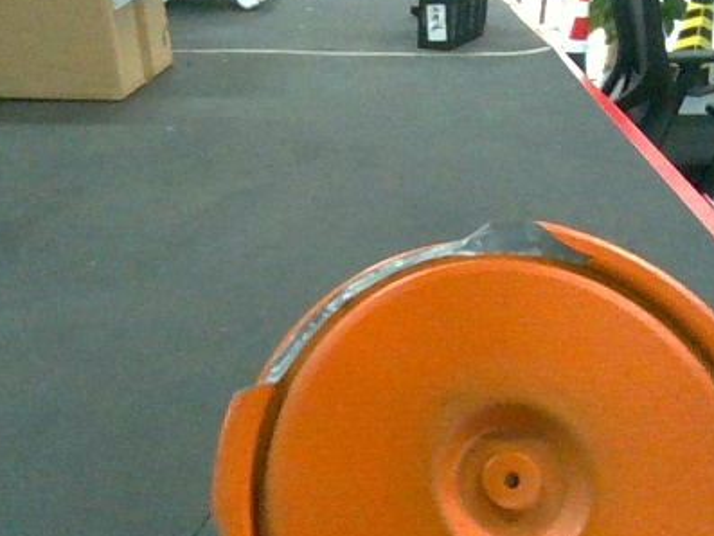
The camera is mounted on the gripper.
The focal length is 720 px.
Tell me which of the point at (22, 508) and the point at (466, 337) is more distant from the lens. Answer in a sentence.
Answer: Out of the point at (22, 508) and the point at (466, 337), the one further from the camera is the point at (22, 508).
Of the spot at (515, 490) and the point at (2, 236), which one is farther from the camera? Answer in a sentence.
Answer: Seen from the camera, of the point at (2, 236) and the spot at (515, 490) the further one is the point at (2, 236).
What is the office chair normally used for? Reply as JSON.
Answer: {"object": "office chair", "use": "sitting on"}
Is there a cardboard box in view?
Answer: Yes, there is a cardboard box at the top left.
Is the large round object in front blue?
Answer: No, it's orange.
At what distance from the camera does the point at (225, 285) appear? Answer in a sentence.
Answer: The range from the camera to the point at (225, 285) is 26.0 in.
